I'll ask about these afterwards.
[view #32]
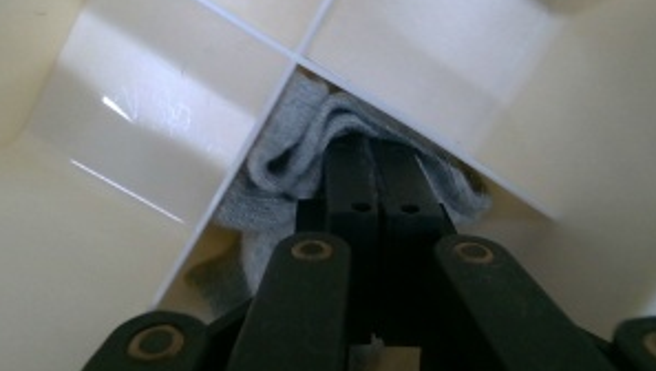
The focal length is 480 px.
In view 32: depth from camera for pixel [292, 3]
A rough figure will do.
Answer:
0.12 meters
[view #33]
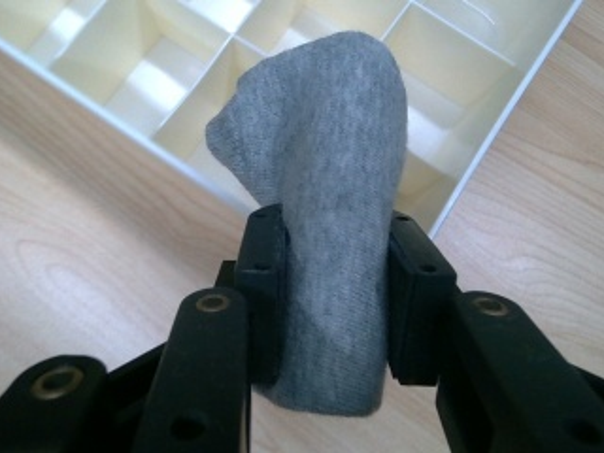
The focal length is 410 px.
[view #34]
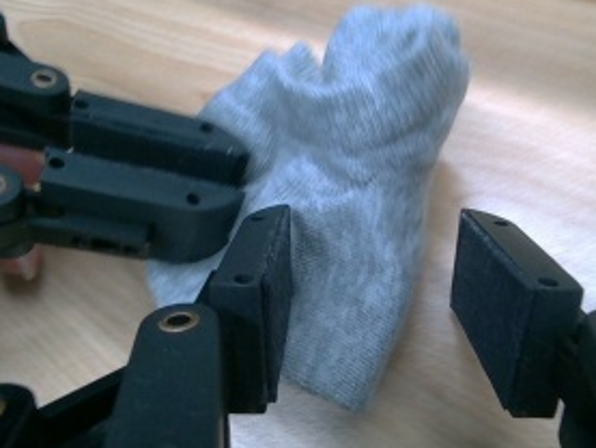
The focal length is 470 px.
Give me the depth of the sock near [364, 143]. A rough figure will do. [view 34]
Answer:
0.09 meters
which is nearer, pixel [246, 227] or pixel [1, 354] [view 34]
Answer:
Pixel [246, 227]
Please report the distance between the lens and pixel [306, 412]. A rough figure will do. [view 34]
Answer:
0.11 meters
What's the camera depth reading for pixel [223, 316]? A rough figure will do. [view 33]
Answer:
0.07 meters
